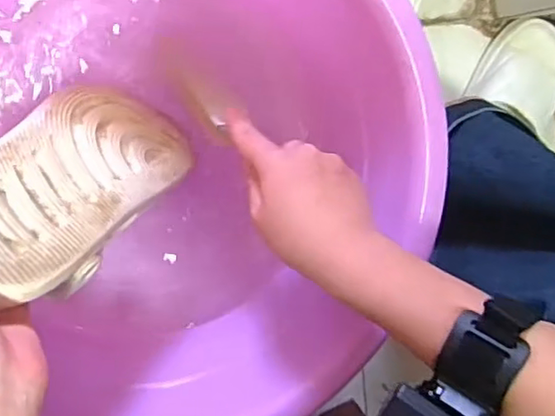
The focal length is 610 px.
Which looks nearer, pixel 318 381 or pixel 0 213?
pixel 0 213

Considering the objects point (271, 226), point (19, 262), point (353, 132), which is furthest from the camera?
point (353, 132)

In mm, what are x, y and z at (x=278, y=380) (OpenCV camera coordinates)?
(-2, 127, 470)

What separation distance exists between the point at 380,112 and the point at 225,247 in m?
0.196

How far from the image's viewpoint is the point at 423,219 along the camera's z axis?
44.8 centimetres

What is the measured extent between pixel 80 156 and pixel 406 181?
0.228 metres

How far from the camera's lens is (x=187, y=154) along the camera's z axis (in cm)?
48.3

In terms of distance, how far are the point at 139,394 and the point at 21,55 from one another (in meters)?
0.288

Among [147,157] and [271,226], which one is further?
[147,157]

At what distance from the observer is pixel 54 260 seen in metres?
0.341

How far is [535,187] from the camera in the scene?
50.0cm

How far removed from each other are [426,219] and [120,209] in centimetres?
21.3

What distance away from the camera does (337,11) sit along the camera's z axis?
44.0 cm

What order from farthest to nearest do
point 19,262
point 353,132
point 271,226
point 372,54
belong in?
point 353,132, point 372,54, point 271,226, point 19,262

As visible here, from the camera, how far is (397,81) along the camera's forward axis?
0.426 metres

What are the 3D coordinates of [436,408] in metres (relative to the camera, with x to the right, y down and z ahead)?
(0.082, 0.105, 0.347)

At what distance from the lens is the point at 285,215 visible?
38.8 centimetres

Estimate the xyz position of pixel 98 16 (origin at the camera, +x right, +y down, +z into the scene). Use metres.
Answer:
(-0.152, -0.162, 0.493)

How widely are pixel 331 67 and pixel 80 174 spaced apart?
21.2 cm

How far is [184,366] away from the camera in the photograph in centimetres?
49.1

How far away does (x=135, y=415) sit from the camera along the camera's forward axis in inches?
18.04

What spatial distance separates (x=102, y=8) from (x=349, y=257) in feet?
0.980

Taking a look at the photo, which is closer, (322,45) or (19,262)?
(19,262)
